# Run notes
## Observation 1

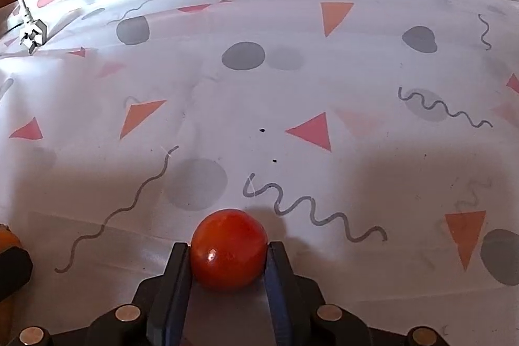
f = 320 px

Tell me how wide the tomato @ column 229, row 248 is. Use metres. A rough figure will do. approximately 0.03m
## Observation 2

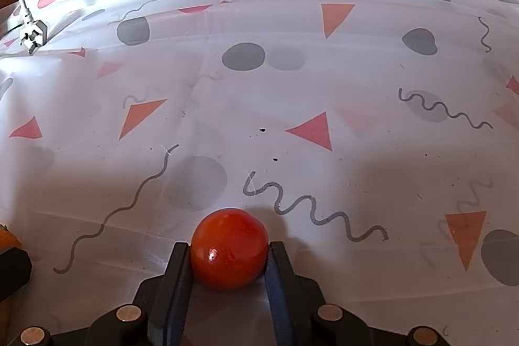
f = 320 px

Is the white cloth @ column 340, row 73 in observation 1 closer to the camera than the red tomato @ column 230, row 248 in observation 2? no
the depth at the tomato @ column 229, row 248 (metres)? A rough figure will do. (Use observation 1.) approximately 0.11m
